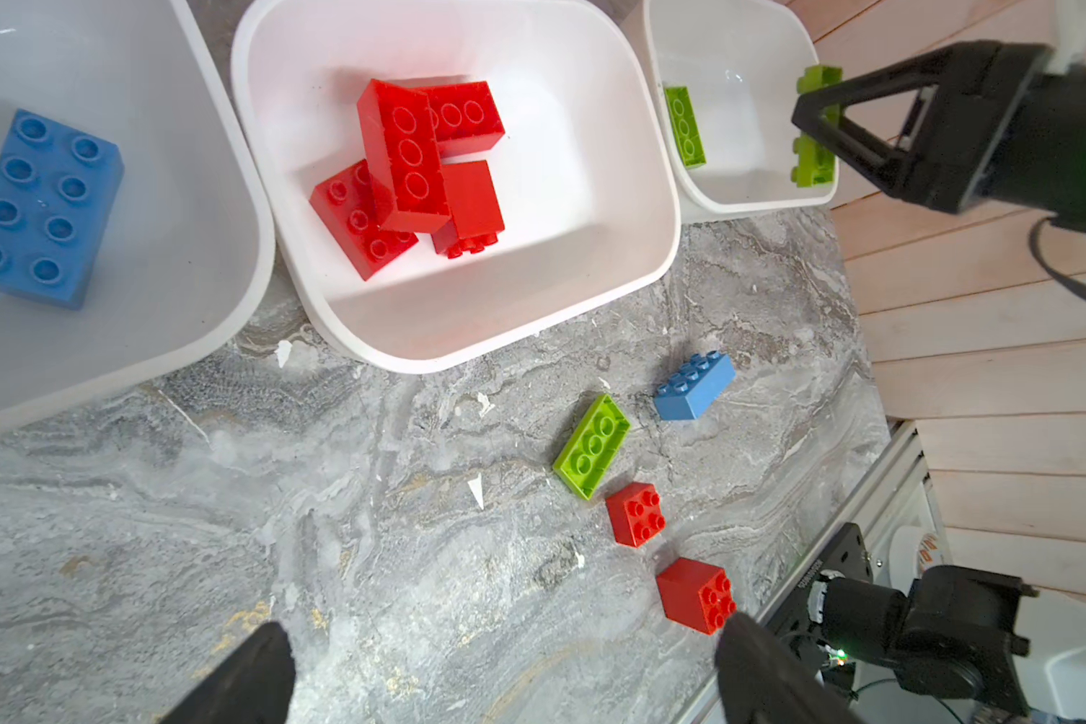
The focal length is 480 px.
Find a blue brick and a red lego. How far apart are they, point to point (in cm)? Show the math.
Blue brick: at (58, 171), depth ≈ 18.6 cm
Red lego: at (342, 199), depth ≈ 23.9 cm
Offset across the image ≈ 9.2 cm
Depth offset = 23.9 − 18.6 = 5.3 cm
Straight-line distance = √(offset across the image² + depth offset²) = √(9.2² + 5.3²) = 10.6 cm
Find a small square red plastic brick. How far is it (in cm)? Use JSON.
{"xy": [635, 505], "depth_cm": 32.6}
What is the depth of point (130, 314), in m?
0.208
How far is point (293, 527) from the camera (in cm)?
23.6
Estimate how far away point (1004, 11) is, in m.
0.448
